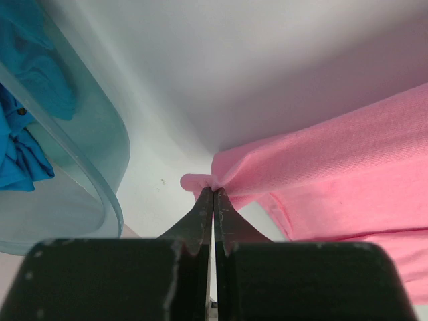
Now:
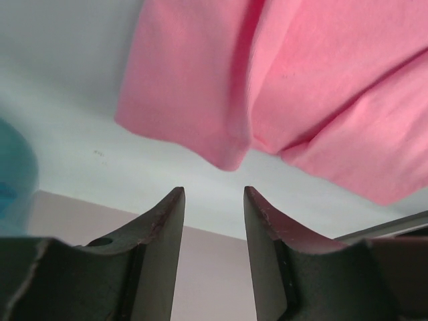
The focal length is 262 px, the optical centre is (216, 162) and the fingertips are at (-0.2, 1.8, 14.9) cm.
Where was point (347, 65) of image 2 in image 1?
[375, 215]
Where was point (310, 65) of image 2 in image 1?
[358, 205]
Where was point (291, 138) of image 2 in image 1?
[310, 236]
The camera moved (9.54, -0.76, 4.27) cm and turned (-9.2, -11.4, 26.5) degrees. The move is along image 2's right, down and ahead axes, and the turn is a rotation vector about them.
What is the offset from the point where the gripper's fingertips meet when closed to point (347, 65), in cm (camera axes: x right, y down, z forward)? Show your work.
In image 1: (375, 215)
Lens distortion: small
Without the rotation = (375, 215) rotated by (9.2, 11.4, -26.5) degrees = (455, 77)
Shift in x = 455 - 347 = 108 px
Pixels from centre = 455 - 216 = 239 px
Depth = (focal length · move right - pixels from centre · move ahead) / shift = (262 · 9.54 - 239 · 4.27) / 108 = (2499.48 - 1020.53) / 108 = 1478.95 / 108 = 13.7 cm
Right of the camera = (x - centre x) · depth / focal length = (347 - 216) · 13.7 / 262 = 6.8 cm
Down from the camera = (y - centre y) · depth / focal length = (65 - 162) · 13.7 / 262 = -5.1 cm
From the fingertips = (right, down, depth) - fingertips = (6.8, -5.1, 13.7) - (-0.2, 1.8, 14.9) = (7.0, -6.9, -1.2) cm
Between the fingers? no
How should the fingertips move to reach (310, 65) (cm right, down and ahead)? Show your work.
In image 1: (358, 205)
Lens distortion: small
Without the rotation = (358, 205) rotated by (9.2, 11.4, -26.5) degrees = (429, 76)
Shift in x = 429 - 310 = 119 px
Pixels from centre = 429 - 216 = 213 px
Depth = (focal length · move right - pixels from centre · move ahead) / shift = (262 · 9.54 - 213 · 4.27) / 119 = (2499.48 - 909.51) / 119 = 1589.97 / 119 = 13.4 cm
Right of the camera = (x - centre x) · depth / focal length = (310 - 216) · 13.4 / 262 = 4.8 cm
Down from the camera = (y - centre y) · depth / focal length = (65 - 162) · 13.4 / 262 = -5.0 cm
From the fingertips = (right, down, depth) - fingertips = (4.8, -5.0, 13.4) - (-0.2, 1.8, 14.9) = (5.0, -6.8, -1.5) cm
Between the fingers? no
